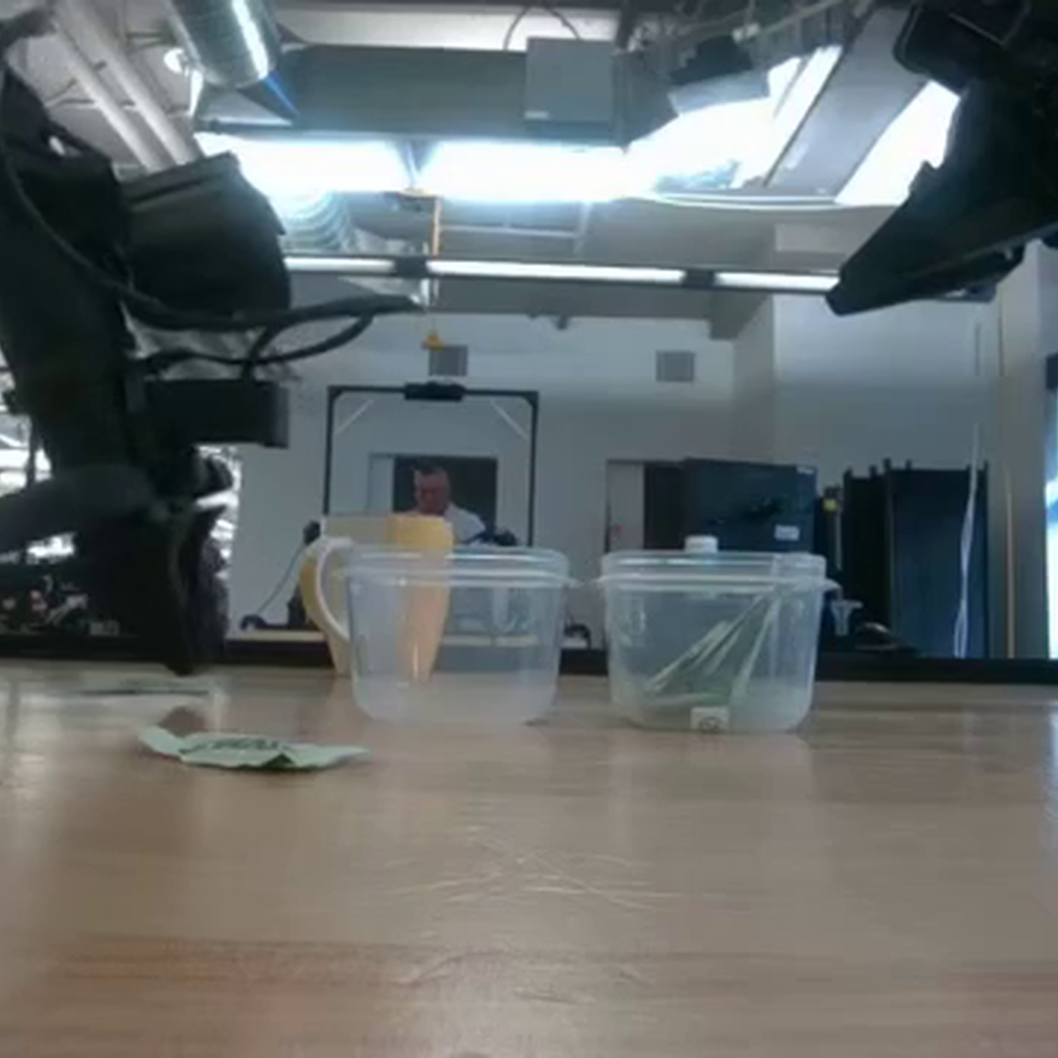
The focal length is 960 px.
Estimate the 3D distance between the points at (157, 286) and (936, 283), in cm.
33.8
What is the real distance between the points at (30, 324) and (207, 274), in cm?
7.8
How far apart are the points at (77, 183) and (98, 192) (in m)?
0.014
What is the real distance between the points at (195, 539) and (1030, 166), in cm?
38.9
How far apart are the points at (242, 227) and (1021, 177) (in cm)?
32.1
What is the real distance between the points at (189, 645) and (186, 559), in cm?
5.5
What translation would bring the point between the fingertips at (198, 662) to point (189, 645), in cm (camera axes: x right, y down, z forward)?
0.3, -1.1, -2.3
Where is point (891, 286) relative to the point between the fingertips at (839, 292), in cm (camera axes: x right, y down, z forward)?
2.6, -0.6, 1.2
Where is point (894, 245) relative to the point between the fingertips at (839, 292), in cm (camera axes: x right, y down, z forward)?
1.2, -1.1, -2.6
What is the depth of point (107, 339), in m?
0.426
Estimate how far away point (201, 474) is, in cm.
53.9
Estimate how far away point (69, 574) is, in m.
0.414
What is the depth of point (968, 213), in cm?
35.3
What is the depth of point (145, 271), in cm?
42.8
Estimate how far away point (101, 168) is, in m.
0.415
